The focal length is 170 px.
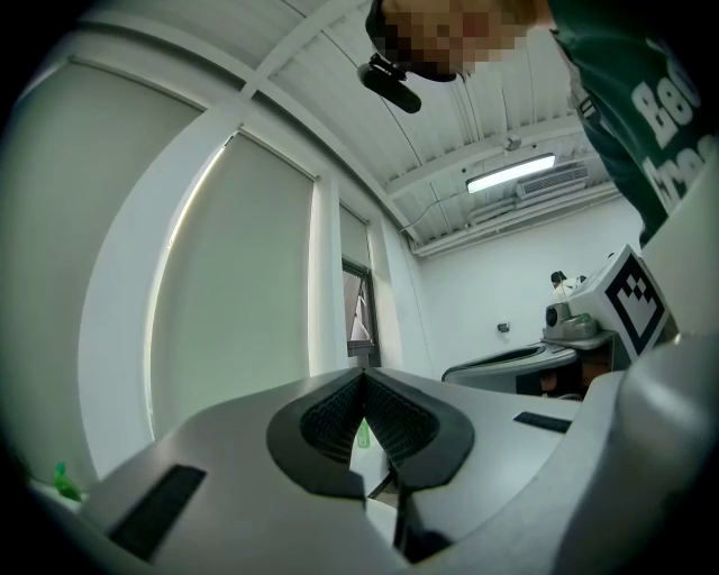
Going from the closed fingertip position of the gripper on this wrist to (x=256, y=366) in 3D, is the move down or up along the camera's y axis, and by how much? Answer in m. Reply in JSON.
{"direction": "down", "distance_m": 0.290}

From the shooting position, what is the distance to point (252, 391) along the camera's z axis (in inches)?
23.19

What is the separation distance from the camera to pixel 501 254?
2183 millimetres

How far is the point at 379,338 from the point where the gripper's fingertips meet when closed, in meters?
1.507

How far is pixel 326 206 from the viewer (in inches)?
44.29

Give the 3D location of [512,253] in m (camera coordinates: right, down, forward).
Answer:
(2.319, -0.556, 2.083)

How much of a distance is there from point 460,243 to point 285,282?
8.854ft

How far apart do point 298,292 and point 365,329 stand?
86.5cm

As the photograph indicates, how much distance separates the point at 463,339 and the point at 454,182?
7.136 ft

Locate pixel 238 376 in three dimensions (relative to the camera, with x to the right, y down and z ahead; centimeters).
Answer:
(-51.0, 36.2, 56.4)

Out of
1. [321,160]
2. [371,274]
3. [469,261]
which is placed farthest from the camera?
[469,261]

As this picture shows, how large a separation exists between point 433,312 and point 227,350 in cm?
267.8

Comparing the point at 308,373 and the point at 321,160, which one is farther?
the point at 321,160

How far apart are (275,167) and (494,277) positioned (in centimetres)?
297.3

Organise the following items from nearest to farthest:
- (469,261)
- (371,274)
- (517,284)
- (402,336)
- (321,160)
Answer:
(321,160), (402,336), (371,274), (517,284), (469,261)

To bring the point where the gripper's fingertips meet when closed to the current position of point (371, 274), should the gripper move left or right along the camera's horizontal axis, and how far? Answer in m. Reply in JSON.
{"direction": "right", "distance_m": 0.085}

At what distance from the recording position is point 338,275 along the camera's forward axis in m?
0.979

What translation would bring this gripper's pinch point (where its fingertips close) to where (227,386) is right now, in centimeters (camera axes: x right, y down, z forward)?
(-54.2, 33.5, 40.3)

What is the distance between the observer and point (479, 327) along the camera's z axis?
220.1 cm

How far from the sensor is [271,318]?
76.3 centimetres

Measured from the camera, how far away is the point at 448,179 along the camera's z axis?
165.2 cm

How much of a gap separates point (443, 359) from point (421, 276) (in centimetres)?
137.3

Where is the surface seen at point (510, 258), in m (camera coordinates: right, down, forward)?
(2.271, -0.466, 2.095)

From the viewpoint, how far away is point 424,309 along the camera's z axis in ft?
7.494

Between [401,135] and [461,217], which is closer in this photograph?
[401,135]

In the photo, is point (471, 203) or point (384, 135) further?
point (471, 203)

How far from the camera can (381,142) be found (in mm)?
1249
